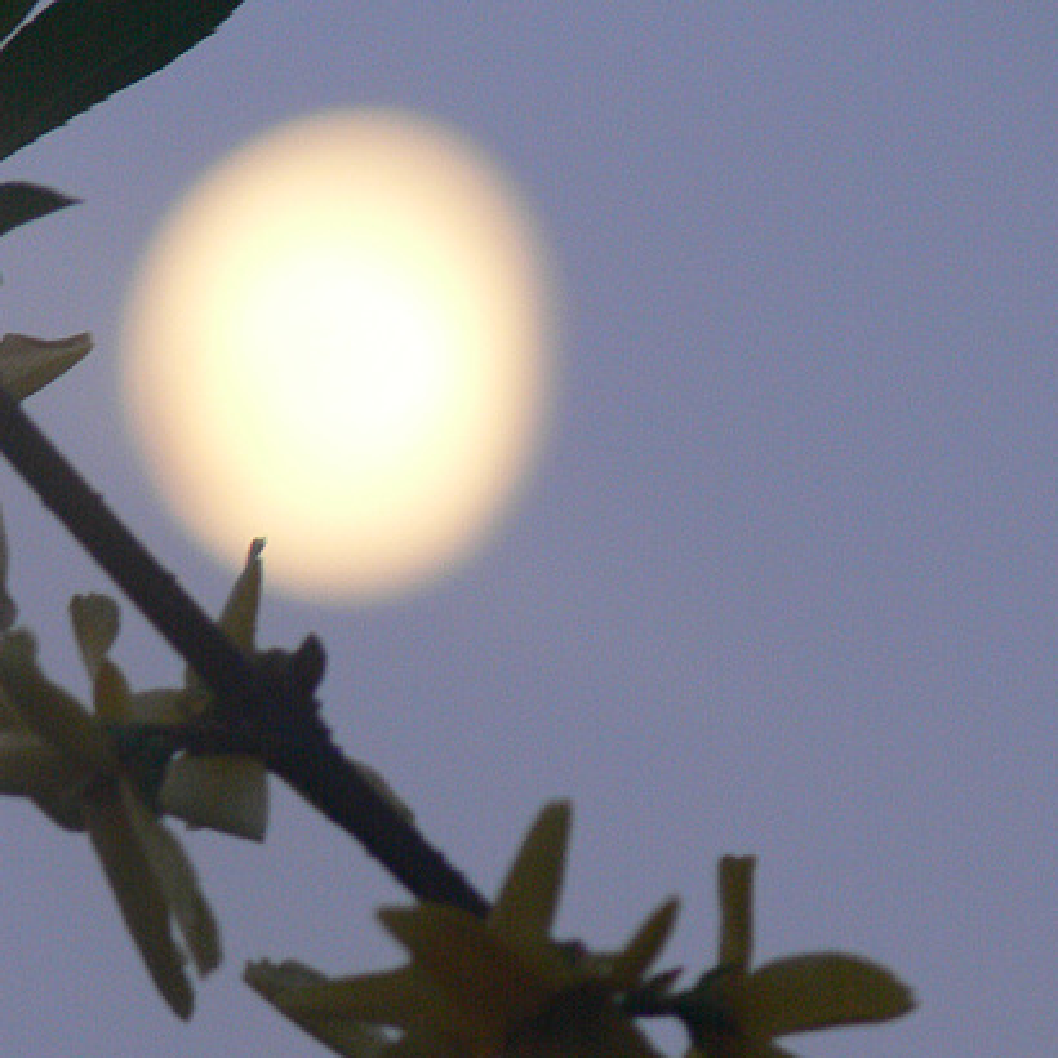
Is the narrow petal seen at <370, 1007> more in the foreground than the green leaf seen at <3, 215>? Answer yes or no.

Yes.

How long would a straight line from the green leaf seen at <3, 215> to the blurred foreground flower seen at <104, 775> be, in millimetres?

~45 millimetres

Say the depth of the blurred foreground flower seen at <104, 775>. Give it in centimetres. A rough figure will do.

Depth: 18 centimetres.

